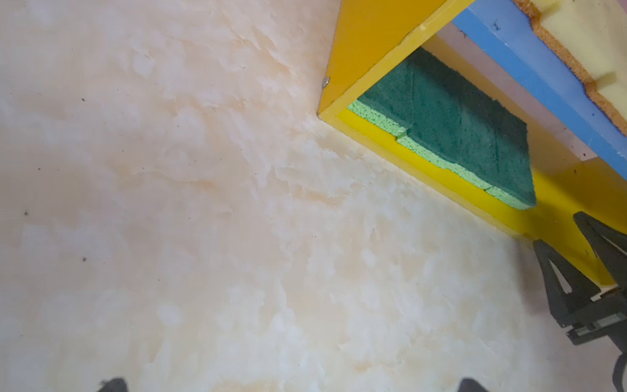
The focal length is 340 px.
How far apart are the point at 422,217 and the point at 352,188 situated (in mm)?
92

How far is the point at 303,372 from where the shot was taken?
24.5 cm

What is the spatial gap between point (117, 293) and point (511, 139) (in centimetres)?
45.8

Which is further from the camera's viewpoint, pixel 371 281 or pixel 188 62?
pixel 371 281

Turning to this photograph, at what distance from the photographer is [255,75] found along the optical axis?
29.4 cm

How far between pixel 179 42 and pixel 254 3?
0.09m

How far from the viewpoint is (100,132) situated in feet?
0.69

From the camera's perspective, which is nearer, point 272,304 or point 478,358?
point 272,304

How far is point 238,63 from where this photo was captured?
28.7cm

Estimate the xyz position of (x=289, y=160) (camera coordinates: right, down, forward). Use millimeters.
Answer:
(-22, -28, 289)

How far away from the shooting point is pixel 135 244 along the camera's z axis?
205 millimetres

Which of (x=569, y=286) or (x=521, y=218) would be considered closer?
(x=569, y=286)

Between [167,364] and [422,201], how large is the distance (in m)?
0.28

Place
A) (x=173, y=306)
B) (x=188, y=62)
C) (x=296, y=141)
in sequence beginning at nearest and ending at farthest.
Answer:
1. (x=173, y=306)
2. (x=188, y=62)
3. (x=296, y=141)

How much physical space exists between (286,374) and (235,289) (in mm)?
67

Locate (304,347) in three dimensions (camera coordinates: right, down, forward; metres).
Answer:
(-0.008, 0.105, 0.250)

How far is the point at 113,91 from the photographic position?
0.22 m

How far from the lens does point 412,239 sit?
346 millimetres

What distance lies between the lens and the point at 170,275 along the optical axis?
8.34 inches

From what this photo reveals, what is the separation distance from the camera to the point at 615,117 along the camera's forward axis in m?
0.29

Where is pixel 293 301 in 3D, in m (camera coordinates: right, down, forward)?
(-0.016, 0.075, 0.256)

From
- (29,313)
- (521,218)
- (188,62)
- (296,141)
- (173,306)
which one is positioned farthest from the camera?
(521,218)

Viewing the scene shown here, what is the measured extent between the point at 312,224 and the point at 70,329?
6.95 inches
